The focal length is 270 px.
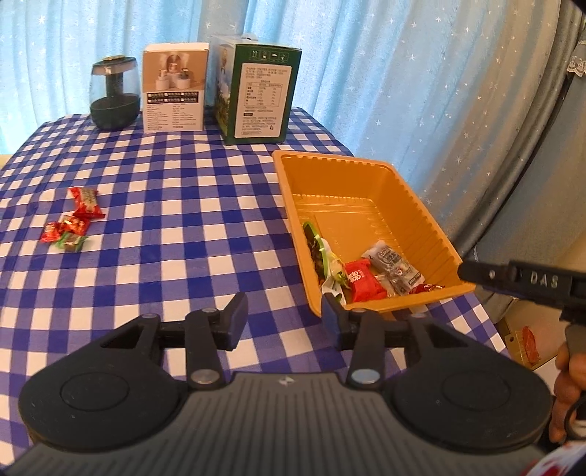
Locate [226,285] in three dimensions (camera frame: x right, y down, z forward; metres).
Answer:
(-0.066, 0.059, 0.294)

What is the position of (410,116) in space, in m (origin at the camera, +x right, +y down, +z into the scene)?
(0.425, -0.388, 0.803)

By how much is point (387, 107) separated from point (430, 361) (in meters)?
0.916

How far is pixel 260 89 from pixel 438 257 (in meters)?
0.407

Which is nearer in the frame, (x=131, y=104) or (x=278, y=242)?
(x=278, y=242)

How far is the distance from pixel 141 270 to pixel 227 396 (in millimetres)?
275

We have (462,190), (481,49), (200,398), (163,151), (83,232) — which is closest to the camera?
(200,398)

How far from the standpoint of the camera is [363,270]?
0.308 metres

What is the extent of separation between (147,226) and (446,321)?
41.5 centimetres

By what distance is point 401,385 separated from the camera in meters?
0.054

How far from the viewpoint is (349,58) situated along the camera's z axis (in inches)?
28.28

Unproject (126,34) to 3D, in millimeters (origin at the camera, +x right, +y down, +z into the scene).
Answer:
(-475, -589, 553)

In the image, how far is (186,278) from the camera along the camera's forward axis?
0.949ft

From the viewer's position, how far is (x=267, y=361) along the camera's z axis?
0.787 feet

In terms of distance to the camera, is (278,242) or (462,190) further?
(462,190)

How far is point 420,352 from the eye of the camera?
0.067 m

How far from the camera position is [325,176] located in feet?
1.403

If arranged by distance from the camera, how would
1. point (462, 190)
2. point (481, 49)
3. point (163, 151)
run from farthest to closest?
point (462, 190) → point (481, 49) → point (163, 151)

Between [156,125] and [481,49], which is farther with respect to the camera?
[481,49]

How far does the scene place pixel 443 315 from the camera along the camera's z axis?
310mm

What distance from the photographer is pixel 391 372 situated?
0.242 meters

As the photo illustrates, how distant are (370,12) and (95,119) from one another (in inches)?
31.60

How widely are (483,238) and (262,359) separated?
127.3cm
